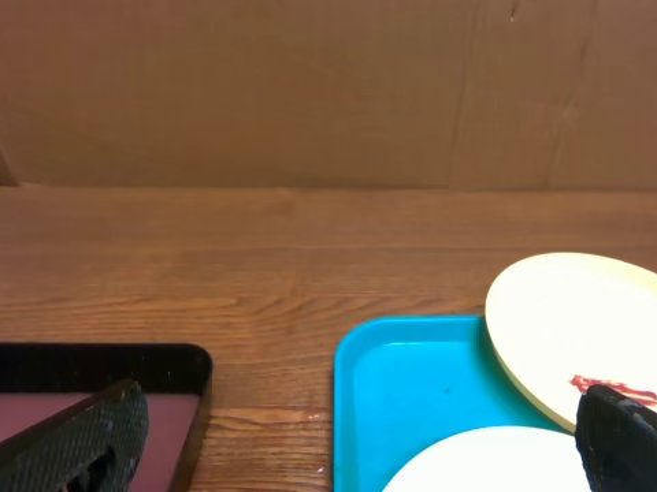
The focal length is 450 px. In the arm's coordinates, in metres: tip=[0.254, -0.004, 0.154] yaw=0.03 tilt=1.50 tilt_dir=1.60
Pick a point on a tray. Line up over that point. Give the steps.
Tray: at (423, 388)
Where the gripper would land: below the image
Gap right in the image ≈ 0.050 m
Gap up in the image ≈ 0.154 m
Image right, in the arm's axes = (cos(yaw), sin(yaw)) = (cos(0.03), sin(0.03)) = (1.000, 0.030)
Image up, in the arm's axes = (-sin(yaw), cos(yaw)) = (-0.030, 1.000)
Move = gap right × image right + gap up × image up = 0.050 × (1.000, 0.030) + 0.154 × (-0.030, 1.000) = (0.045, 0.155) m
New position = tip + move = (0.254, -0.004) + (0.045, 0.155) = (0.299, 0.151) m
Length of the move = √(0.045² + 0.155²) = 0.161 m
Lined up before moving (within 0.02 m)? 0.161 ≥ 0.02, so no
